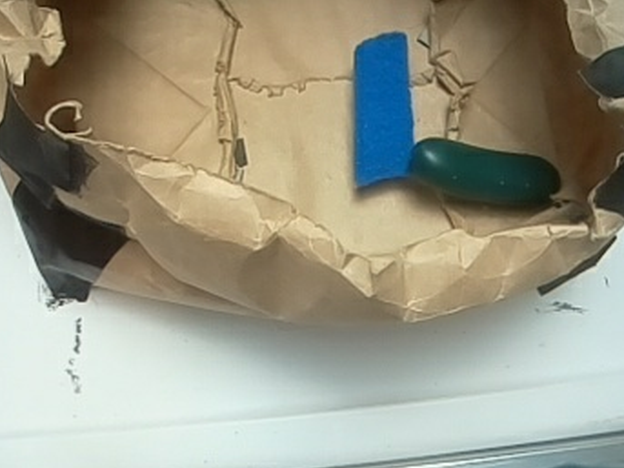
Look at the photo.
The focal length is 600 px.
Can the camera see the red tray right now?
No.
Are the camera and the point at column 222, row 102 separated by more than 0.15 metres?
Yes.
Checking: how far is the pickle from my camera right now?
0.282 metres.
